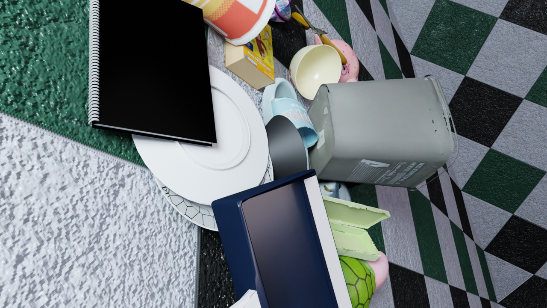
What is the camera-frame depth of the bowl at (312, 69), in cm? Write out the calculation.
Edges: (312, 45), (312, 99)
Real size across the line of sight: about 11.9 cm
Size in the image = 99 - 45 = 54 px
Focal length: about 390 px
Distance = focal length * real size / size in the image = 390 * 11.9 / 54 = 85.9 cm
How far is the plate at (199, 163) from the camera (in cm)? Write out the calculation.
Edges: (161, 182), (253, 102)
Real size across the line of sight: about 16.0 cm
Size in the image = sqrt((253 - 161)^2 + (182 - 102)^2) = 122 px
Distance = focal length * real size / size in the image = 390 * 16.0 / 122 = 51.1 cm
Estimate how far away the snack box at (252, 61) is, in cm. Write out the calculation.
Edges: (266, 25), (266, 86)
Real size across the line of sight: about 11.0 cm
Size in the image = 86 - 25 = 61 px
Distance = focal length * real size / size in the image = 390 * 11.0 / 61 = 70.3 cm
